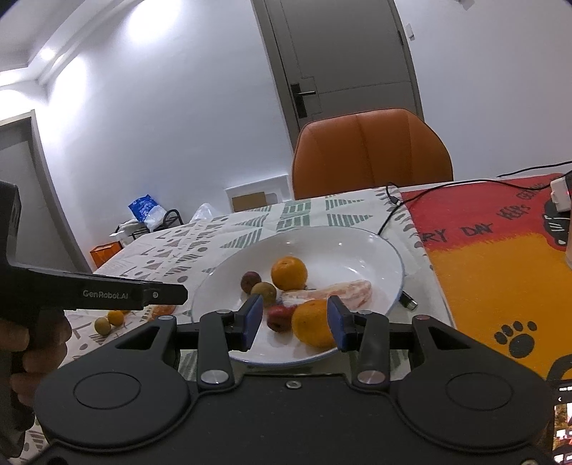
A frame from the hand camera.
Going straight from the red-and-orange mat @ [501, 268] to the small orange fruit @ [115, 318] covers 48.4 centimetres.
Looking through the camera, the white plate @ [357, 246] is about 28.9 centimetres away.
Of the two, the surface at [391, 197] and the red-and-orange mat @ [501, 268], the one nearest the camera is the red-and-orange mat @ [501, 268].
